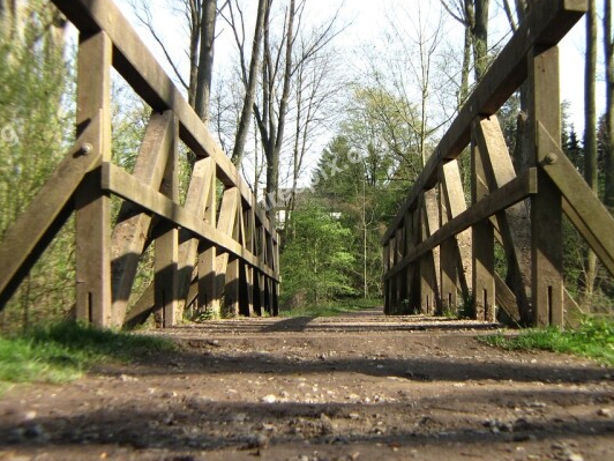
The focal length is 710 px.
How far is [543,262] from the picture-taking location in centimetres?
407

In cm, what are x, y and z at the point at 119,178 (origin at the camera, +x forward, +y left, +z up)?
(361, 94, 26)

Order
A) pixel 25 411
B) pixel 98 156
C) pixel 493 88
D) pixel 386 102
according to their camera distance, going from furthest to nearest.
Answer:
pixel 386 102 → pixel 493 88 → pixel 98 156 → pixel 25 411

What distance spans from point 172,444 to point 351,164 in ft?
114

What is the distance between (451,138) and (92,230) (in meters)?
4.34

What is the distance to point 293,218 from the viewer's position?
3148 cm

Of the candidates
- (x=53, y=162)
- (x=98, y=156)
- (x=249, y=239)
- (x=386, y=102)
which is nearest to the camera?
(x=98, y=156)

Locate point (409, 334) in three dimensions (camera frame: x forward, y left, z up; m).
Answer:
(4.69, -0.68, -0.69)

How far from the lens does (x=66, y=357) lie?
3069 millimetres

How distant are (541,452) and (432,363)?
5.06 ft

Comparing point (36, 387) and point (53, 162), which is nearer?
point (36, 387)

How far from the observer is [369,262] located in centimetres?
3676

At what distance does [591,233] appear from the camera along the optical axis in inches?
147

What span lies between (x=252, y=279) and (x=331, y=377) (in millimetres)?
9624

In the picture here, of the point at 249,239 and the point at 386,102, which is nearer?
the point at 249,239

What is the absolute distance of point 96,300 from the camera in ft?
11.8

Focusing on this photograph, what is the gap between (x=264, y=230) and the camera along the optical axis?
1501 centimetres

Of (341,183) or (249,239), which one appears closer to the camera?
(249,239)

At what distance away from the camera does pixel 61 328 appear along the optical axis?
11.0ft

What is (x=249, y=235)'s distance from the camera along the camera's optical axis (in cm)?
1227

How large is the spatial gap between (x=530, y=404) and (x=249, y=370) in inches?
54.3

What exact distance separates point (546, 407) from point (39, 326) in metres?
2.32

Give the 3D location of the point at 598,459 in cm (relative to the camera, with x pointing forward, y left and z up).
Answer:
(194, -81, -63)
